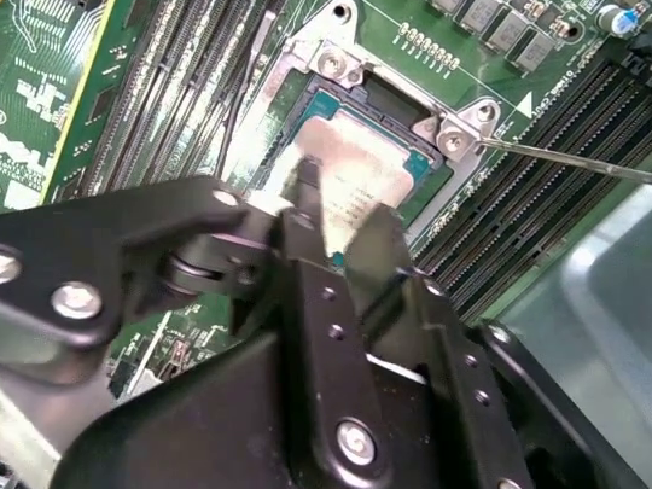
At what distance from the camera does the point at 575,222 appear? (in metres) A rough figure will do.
The point at 575,222 sits 0.17 metres from the camera.
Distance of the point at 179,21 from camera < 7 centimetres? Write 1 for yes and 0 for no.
0
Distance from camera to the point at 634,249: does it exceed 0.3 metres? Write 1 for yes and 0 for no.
0
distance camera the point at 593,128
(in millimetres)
The camera is separated from the point at 593,128 by 157 millimetres.
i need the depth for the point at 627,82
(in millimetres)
Looking through the camera, the point at 627,82 is about 149 millimetres away.
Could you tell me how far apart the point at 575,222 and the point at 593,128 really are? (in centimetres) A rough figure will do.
A straight line from the point at 575,222 to the point at 593,128 would be 3 centimetres long.
